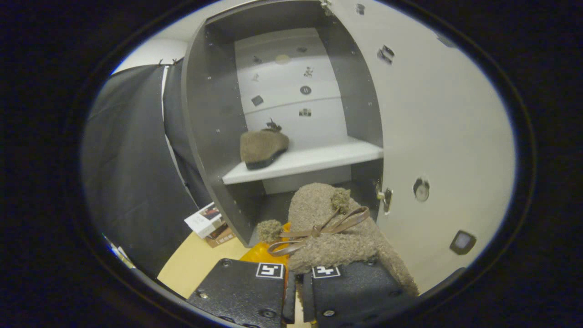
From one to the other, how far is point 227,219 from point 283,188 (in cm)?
30.0

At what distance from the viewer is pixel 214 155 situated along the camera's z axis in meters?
0.283

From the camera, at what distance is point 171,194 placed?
647 mm

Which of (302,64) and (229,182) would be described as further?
(302,64)

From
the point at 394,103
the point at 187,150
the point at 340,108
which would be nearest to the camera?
the point at 394,103

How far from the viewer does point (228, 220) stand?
280mm

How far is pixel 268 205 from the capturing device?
1.614 ft

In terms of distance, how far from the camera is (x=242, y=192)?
14.61 inches

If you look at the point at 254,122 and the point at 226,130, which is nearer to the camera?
the point at 226,130

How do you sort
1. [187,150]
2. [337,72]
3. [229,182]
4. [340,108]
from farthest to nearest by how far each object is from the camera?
[187,150]
[340,108]
[337,72]
[229,182]

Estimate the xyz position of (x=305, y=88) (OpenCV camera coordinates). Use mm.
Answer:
(31, -321, 441)

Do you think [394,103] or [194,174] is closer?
[394,103]

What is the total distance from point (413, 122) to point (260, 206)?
475 millimetres

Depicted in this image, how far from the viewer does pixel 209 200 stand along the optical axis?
78.1 cm

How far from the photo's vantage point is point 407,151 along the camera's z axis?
17.7 cm

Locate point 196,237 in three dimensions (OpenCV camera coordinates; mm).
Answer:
(-467, 364, 513)

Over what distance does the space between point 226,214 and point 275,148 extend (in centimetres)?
19.9

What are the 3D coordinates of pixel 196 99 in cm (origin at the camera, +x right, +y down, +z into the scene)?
(-20.9, -16.8, 22.7)

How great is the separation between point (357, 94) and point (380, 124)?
0.419 ft

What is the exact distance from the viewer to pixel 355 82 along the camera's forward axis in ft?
0.940

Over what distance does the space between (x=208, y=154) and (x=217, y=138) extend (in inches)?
2.53

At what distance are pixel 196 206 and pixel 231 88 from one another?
0.839m

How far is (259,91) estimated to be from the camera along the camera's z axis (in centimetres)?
44.6
